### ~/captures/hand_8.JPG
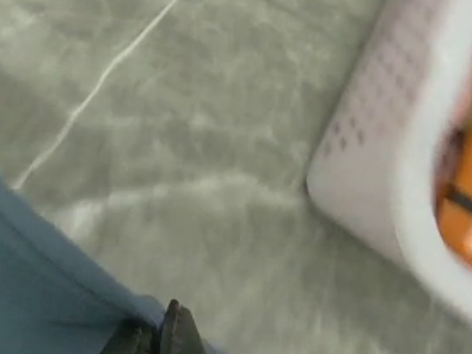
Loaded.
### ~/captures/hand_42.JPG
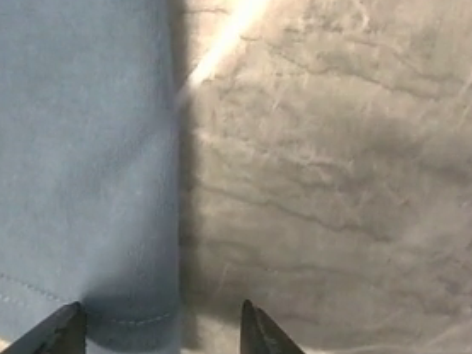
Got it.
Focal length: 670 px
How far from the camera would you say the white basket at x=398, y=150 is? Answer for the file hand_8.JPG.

20.8 centimeters.

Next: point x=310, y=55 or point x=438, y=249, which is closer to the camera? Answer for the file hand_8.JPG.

Point x=438, y=249.

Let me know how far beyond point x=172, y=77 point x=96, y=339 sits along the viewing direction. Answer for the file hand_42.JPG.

3.3 centimeters.

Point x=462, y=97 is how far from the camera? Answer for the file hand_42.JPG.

11.1 centimeters.

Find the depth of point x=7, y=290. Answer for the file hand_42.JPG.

15.9 centimeters.

